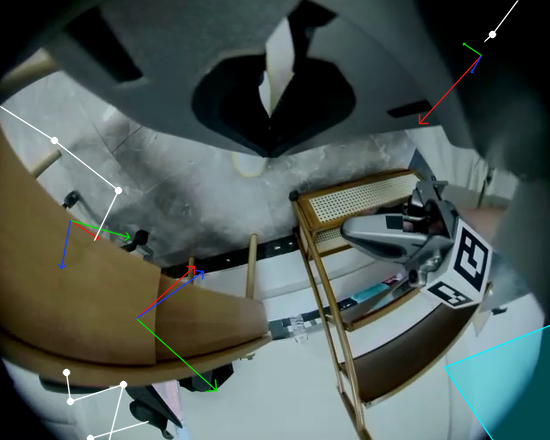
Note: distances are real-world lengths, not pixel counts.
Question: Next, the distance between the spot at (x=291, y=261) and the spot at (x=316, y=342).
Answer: 475mm.

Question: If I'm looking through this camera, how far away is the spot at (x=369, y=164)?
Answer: 488mm.

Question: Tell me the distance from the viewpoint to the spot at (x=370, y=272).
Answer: 540mm.

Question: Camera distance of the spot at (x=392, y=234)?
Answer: 123mm.

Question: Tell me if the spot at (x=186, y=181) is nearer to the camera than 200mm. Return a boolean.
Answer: False

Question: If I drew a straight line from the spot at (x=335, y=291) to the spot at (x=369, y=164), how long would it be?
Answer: 571mm.

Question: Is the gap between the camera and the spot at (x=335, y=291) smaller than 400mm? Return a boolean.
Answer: False

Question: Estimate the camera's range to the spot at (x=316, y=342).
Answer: 541mm.

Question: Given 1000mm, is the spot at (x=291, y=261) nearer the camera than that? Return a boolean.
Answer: True

